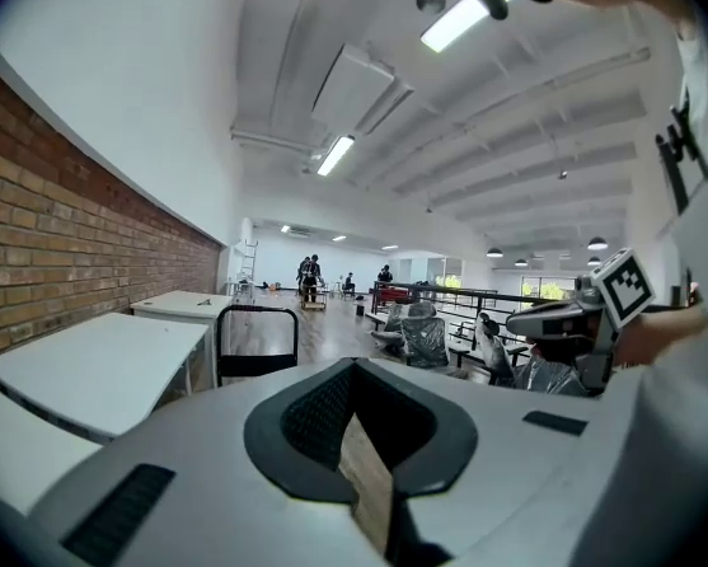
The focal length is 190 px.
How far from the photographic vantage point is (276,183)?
11.967 ft

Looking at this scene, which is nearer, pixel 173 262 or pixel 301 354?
pixel 173 262

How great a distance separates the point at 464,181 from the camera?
12.479 feet

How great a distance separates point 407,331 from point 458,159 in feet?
11.786

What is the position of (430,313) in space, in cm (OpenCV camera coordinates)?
(89.8, 36.0, 219.4)

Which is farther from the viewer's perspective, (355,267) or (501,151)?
(355,267)

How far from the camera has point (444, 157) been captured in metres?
3.136

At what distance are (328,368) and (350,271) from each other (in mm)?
5411

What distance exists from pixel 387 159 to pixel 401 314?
3.059m

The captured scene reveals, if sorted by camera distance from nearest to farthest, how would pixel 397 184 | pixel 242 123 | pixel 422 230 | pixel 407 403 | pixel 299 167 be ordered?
pixel 407 403
pixel 242 123
pixel 299 167
pixel 397 184
pixel 422 230

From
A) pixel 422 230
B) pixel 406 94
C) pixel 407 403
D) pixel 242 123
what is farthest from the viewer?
pixel 422 230

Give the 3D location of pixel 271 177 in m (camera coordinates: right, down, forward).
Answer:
(-1.782, -2.271, 3.584)

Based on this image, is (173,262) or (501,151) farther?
(501,151)

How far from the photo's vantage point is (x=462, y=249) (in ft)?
19.165

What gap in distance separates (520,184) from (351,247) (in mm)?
4586

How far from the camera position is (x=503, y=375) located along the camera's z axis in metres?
1.407

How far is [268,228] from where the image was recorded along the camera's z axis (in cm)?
497.7

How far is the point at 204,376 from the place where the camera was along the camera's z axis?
144.9 cm

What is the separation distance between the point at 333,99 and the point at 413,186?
3431 mm

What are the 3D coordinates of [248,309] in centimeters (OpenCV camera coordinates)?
(-65.1, 16.9, 110.3)

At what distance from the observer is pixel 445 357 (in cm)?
197.9

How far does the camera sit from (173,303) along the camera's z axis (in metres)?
1.082

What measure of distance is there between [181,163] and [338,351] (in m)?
2.728
